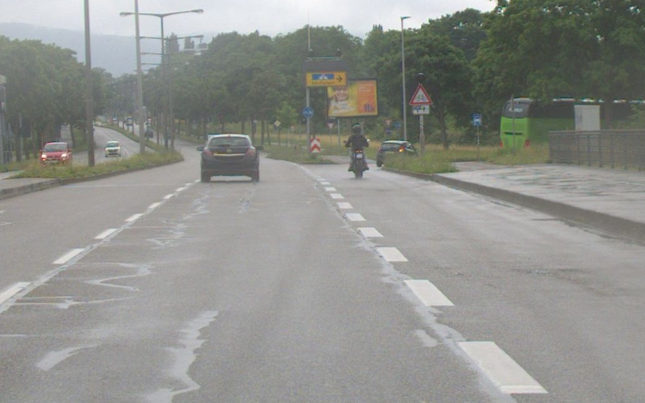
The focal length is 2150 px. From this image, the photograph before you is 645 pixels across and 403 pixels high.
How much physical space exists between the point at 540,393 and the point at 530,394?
105 millimetres

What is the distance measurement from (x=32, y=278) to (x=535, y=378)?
29.6 ft

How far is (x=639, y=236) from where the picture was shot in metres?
27.3

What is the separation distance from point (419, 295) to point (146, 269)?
428cm

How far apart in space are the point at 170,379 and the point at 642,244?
1423 centimetres

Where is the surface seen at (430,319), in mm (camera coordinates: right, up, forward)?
(801, -864, 16026)

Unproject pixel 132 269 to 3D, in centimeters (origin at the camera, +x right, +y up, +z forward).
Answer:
(-190, -68, 2154)

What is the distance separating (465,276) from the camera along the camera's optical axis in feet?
67.1

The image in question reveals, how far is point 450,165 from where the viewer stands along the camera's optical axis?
6683 cm

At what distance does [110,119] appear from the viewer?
7820cm

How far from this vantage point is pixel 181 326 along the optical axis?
15310mm

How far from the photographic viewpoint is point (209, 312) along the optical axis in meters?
16.8

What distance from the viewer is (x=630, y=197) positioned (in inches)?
1375

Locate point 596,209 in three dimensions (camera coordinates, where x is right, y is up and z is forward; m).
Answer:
(4.23, -0.12, 33.44)

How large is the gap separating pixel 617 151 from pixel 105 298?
44284mm

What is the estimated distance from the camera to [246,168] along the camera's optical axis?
205 feet

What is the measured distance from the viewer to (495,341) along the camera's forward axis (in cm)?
1441
